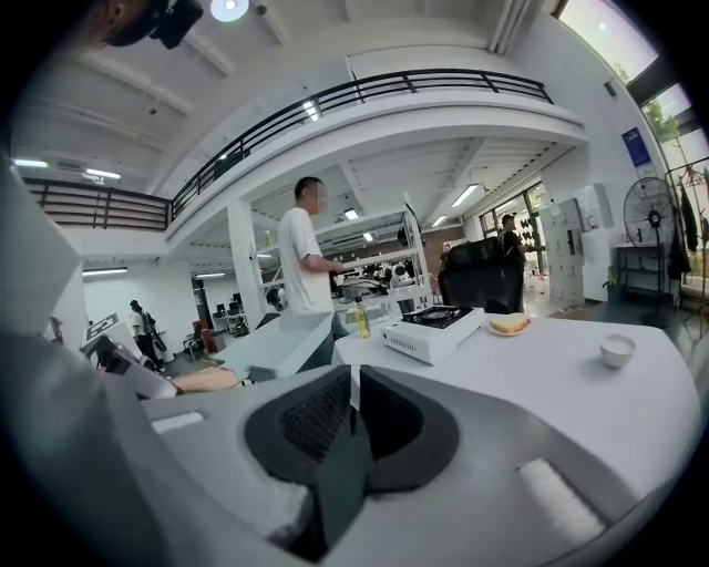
i need the depth for the spot at (391, 178)
(Unit: centimeters) -> 273 cm
Check which of the spot at (485, 361) and the spot at (265, 157) is farther from the camera. -> The spot at (265, 157)
How far away from the viewer does the spot at (310, 152) sit? (Unit: centimeters) -> 154 cm
From where this photo was taken, how far away is the spot at (322, 285)? (Unit: centimeters) -> 112 cm
camera to the spot at (242, 291) longer than camera to the spot at (305, 309)? -> Yes
how far is it the spot at (322, 285) to the spot at (391, 178)
(Unit: centimeters) -> 266 cm
